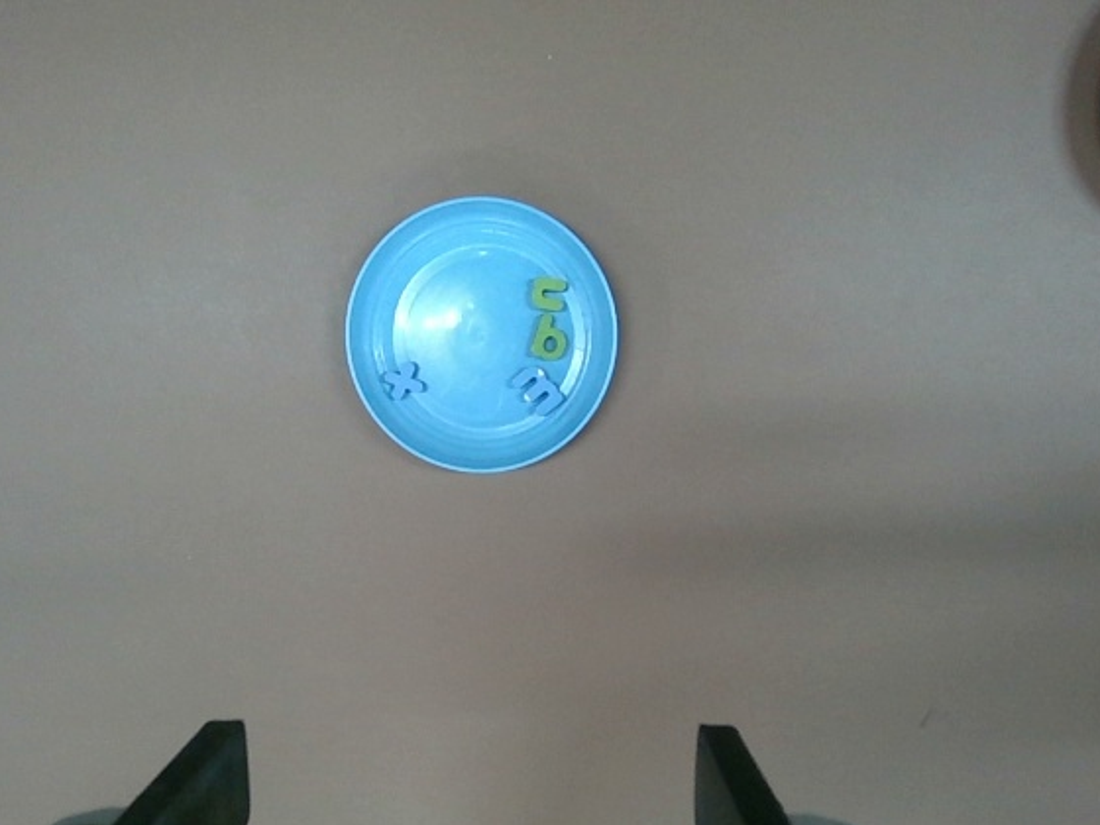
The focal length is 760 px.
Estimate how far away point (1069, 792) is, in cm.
63.7
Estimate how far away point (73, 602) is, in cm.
62.2
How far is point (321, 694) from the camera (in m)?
0.63
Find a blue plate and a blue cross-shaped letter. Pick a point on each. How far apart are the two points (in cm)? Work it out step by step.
Blue plate: at (480, 313), depth ≈ 57.3 cm
Blue cross-shaped letter: at (401, 378), depth ≈ 57.7 cm
Difference in the image plane ≈ 7.7 cm
Depth difference = 57.7 − 57.3 = 0.4 cm
Total distance = √(difference in the image plane² + depth difference²) = √(7.7² + 0.4²) = 7.7 cm
